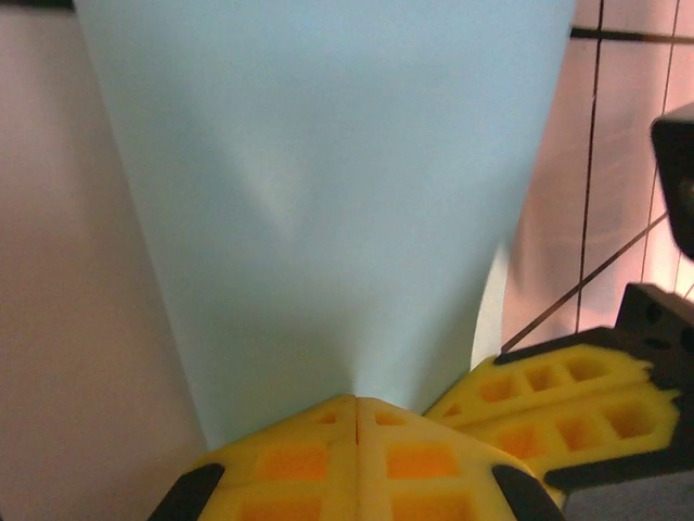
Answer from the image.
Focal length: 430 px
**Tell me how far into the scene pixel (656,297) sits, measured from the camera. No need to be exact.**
about 13 cm

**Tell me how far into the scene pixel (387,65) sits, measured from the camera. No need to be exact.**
about 9 cm

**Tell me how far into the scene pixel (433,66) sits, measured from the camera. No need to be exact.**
about 10 cm

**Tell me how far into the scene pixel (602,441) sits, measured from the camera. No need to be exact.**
about 9 cm

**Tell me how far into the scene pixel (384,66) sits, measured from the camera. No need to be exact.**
about 9 cm

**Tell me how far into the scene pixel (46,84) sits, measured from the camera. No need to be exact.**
about 5 cm

